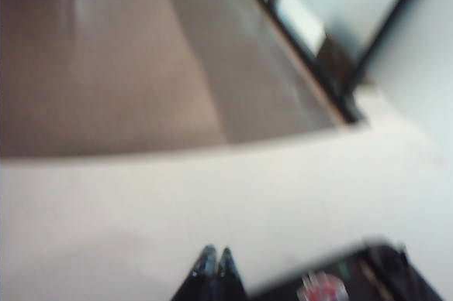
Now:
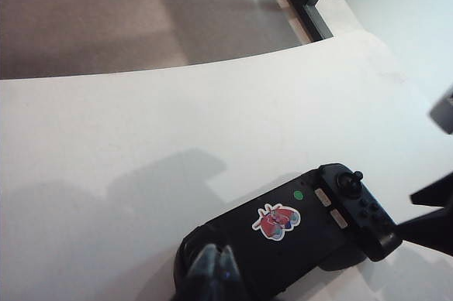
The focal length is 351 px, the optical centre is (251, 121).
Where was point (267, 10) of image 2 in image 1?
[306, 102]
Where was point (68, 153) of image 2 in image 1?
[137, 222]
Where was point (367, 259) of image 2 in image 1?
out of view
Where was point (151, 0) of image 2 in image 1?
[201, 97]
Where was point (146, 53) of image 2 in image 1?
[195, 143]
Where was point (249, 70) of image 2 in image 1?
[291, 151]
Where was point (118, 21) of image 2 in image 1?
[172, 115]
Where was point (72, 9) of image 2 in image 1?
[134, 107]
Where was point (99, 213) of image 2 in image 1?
[160, 278]
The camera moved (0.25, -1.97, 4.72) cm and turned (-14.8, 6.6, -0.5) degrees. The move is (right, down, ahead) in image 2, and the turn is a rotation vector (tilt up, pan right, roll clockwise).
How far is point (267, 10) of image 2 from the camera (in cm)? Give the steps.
In image 1: (306, 102)
Lens distortion: small
With the camera's turn undone = (306, 102) rotated by (14.8, -6.6, 0.5) degrees = (267, 9)
Shift in y = 9 - 10 = -1 px, too small to triangulate
Depth by eye ≈ 164.2 cm
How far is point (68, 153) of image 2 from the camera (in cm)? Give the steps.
In image 1: (137, 222)
Lens distortion: small
With the camera's turn undone = (137, 222) rotated by (14.8, -6.6, 0.5) degrees = (95, 130)
Shift in x = 95 - 68 = 27 px
Pixels from centre = 95 - 251 = -156 px
Depth = (focal length * move right - pixels from centre * move ahead) / shift = (351 * 0.25 - (-156) * 4.72) / 27 = (87.75 - (-736.32)) / 27 = 824.07 / 27 = 30.5 cm
